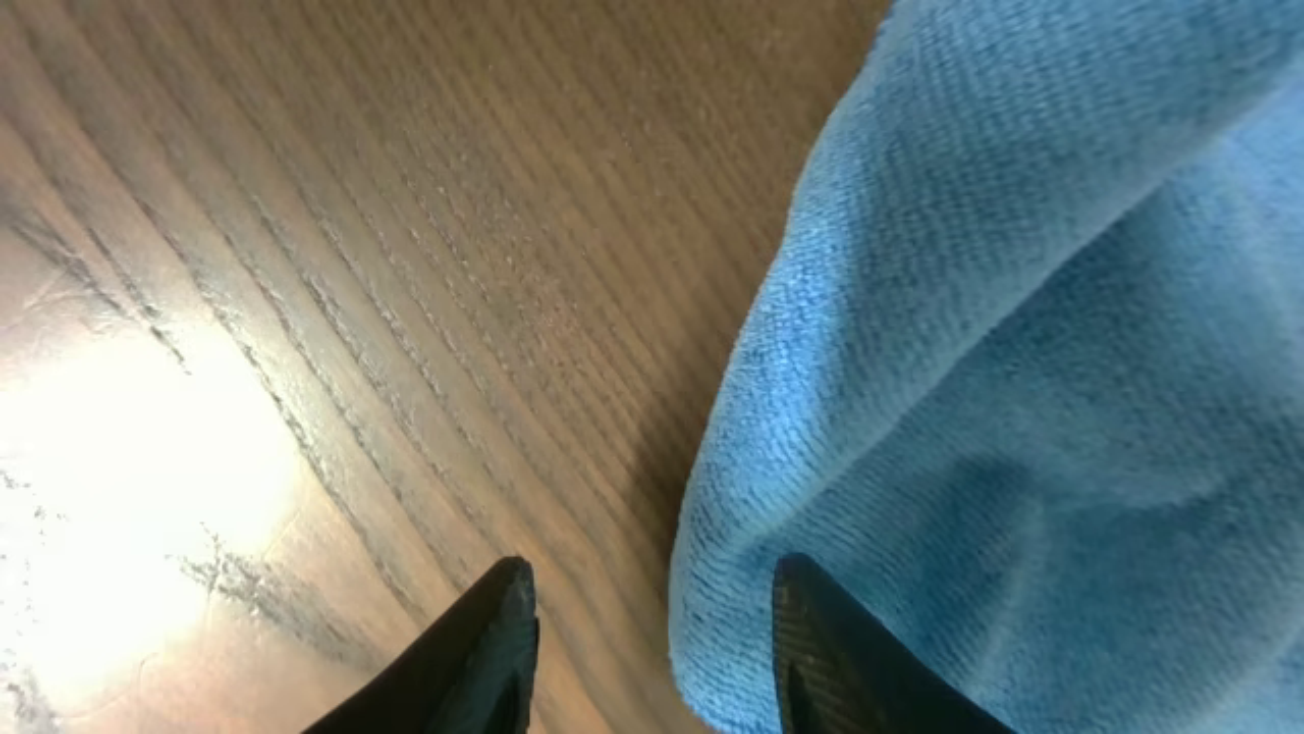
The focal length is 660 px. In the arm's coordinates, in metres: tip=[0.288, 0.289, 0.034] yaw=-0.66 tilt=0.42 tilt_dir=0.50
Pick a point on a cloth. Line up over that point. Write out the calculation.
Cloth: at (1007, 429)
Spot straight below the gripper: (608, 519)
Offset right in the image ≈ 0.081 m
Offset up in the image ≈ 0.020 m
Image right, in the arm's axes = (cos(yaw), sin(yaw)) = (cos(-0.66), sin(-0.66)) = (0.790, -0.613)
Image up, in the arm's axes = (-sin(yaw), cos(yaw)) = (0.613, 0.790)
Move = offset right × image right + offset up × image up = 0.081 × (0.790, -0.613) + 0.020 × (0.613, 0.790) = (0.076, -0.034) m
New position = tip + move = (0.288, 0.289) + (0.076, -0.034) = (0.364, 0.255) m
Distance to move = √(0.076² + (-0.034)²) = 0.083 m
Lined up already (within 0.02 m)? 0.083 ≥ 0.02, so no
